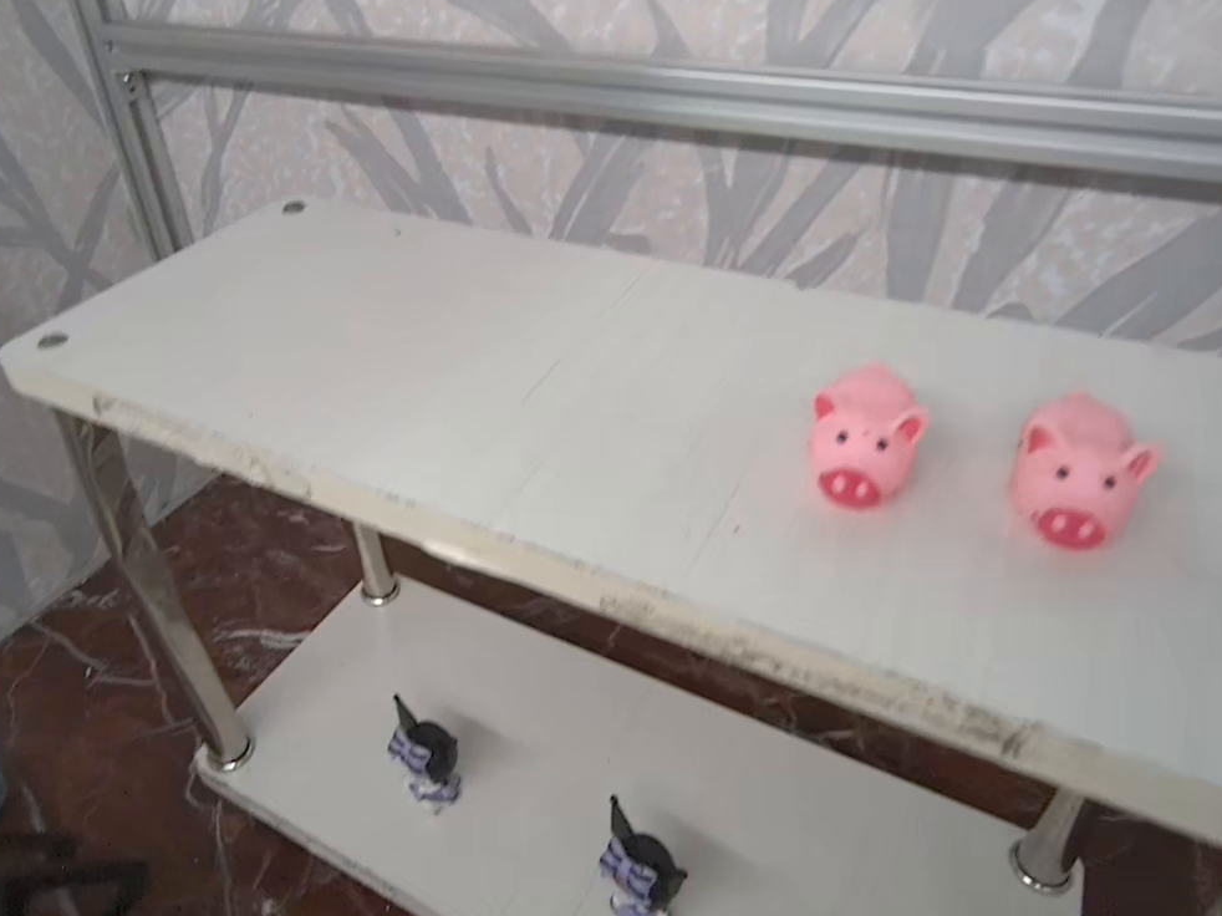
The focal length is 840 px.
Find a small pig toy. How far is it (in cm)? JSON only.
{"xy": [871, 417], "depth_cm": 25.0}
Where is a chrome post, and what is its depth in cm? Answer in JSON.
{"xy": [100, 459], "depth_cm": 41.5}
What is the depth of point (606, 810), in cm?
50.5
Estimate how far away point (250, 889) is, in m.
0.552
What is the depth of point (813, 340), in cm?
33.9
